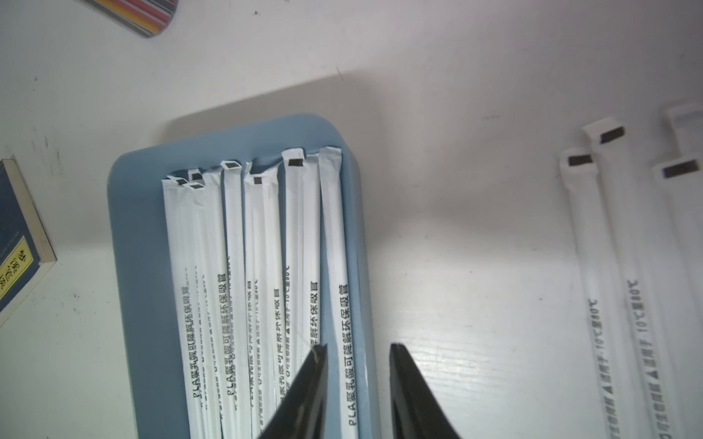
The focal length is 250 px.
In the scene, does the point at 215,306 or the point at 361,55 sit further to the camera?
the point at 215,306

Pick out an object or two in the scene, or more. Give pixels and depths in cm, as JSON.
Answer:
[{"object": "boxed straw", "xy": [334, 247], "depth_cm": 16.3}]

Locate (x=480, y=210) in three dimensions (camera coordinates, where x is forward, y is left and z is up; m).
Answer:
(0.138, -0.072, 0.005)

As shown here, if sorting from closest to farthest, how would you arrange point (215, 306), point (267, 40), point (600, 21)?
point (600, 21)
point (267, 40)
point (215, 306)

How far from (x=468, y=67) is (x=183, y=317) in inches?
10.39

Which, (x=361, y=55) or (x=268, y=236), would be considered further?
(x=268, y=236)

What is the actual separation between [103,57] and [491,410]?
0.39m

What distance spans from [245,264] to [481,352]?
0.541 feet

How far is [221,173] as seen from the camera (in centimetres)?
18.4

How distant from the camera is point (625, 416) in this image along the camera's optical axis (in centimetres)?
12.4

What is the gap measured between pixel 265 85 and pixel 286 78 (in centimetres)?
1.7

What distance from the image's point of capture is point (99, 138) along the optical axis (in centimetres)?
22.6

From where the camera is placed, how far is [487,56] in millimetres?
132

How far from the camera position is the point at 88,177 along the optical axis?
0.23 metres

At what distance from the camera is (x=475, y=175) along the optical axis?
13.8 centimetres

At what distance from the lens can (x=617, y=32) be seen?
0.12 meters

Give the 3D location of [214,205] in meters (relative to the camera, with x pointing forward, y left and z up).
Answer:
(0.185, 0.102, 0.009)

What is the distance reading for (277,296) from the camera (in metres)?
0.17
